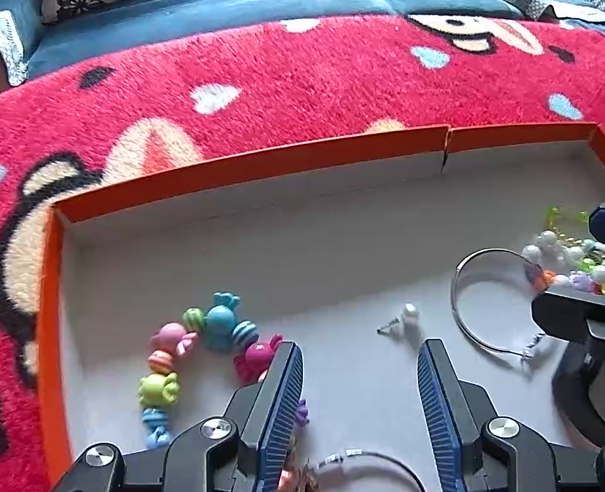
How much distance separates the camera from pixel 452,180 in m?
0.194
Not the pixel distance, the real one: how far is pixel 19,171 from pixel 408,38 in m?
0.297
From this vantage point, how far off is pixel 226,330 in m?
0.142
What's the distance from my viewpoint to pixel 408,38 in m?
0.283
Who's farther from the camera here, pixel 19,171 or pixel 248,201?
pixel 19,171
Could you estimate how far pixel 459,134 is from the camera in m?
0.178
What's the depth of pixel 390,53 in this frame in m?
0.267
